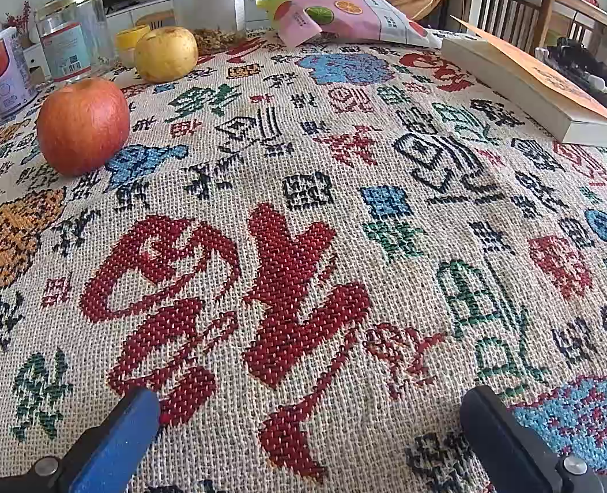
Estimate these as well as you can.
**Question:** Say which is more distant from the camera: the snack bag seen at column 350, row 16 or the yellow apple seen at column 165, row 53. Answer in a sentence.
**Answer:** The snack bag is the more distant one.

**Question:** need distance the book seen at column 534, row 87 to the yellow apple seen at column 165, row 53
Tell me briefly.
**Answer:** About 330 millimetres, straight-line.

**Question:** What's the depth to the red apple seen at column 83, row 125? Tell me briefly.
**Answer:** Approximately 176 millimetres.

**Question:** Tell me: the surface at column 482, row 236 or the book seen at column 534, row 87, which is nearer the camera? Answer in a sentence.
**Answer:** The surface at column 482, row 236 is closer.

